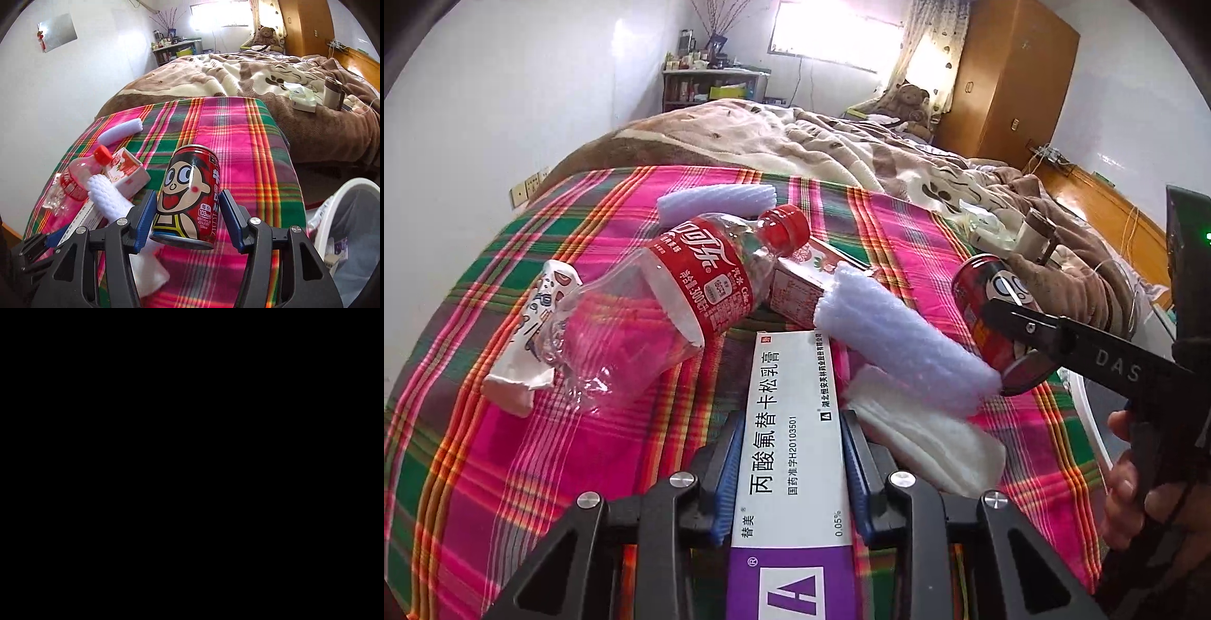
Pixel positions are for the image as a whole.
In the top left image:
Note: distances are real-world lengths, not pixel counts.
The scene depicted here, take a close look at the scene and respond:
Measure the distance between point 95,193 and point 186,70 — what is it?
90.7 centimetres

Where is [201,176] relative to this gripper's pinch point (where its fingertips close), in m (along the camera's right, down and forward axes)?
(0.011, -0.022, -0.019)

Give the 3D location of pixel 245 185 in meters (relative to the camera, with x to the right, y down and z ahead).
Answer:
(0.073, 0.034, 0.167)

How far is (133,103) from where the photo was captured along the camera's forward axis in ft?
1.83

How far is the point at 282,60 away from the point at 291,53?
1105 millimetres

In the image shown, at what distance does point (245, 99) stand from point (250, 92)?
0.18 metres

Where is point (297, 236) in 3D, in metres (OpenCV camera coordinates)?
(0.061, 0.043, 0.054)

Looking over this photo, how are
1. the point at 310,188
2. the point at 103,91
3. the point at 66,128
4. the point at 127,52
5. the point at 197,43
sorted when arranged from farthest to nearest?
the point at 197,43 > the point at 127,52 > the point at 103,91 > the point at 66,128 > the point at 310,188

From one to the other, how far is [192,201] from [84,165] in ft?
0.56

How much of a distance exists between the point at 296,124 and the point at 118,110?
67.6 centimetres

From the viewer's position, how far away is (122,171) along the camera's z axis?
0.621 ft

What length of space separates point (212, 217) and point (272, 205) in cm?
9.1

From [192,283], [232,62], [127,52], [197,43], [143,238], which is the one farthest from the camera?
[197,43]

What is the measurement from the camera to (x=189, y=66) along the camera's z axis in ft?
3.00

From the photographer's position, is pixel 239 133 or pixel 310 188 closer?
pixel 239 133

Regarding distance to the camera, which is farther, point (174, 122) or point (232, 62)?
point (232, 62)

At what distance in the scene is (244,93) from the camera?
468mm

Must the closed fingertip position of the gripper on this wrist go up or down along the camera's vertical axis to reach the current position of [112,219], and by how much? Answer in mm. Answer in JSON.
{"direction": "down", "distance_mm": 27}

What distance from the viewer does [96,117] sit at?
0.66m

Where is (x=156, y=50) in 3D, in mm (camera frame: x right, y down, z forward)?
(-464, -1685, 1816)

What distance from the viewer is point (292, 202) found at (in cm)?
13.3

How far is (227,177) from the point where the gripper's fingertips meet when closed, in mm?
75

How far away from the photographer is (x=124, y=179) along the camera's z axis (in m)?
0.17

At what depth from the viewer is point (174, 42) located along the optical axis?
5.887 feet

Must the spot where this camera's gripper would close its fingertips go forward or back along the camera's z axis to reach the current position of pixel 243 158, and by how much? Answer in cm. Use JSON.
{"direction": "forward", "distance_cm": 6.6}

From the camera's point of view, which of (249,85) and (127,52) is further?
(127,52)

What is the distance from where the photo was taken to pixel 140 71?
5.622 ft
